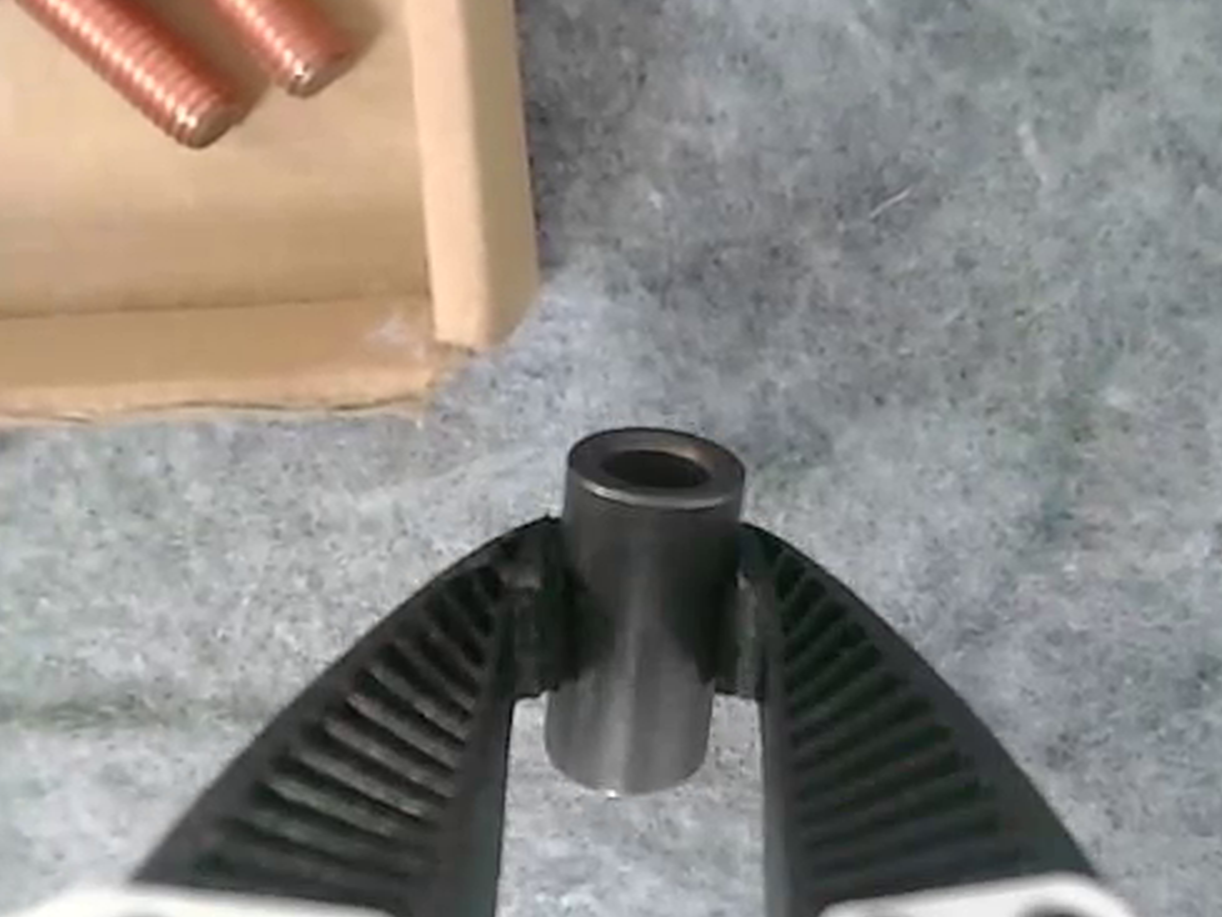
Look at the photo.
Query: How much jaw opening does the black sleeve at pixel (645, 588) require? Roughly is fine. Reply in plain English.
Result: Best guess: 2 cm.
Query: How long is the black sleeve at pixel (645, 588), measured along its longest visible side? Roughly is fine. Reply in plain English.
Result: Approximately 4 cm.
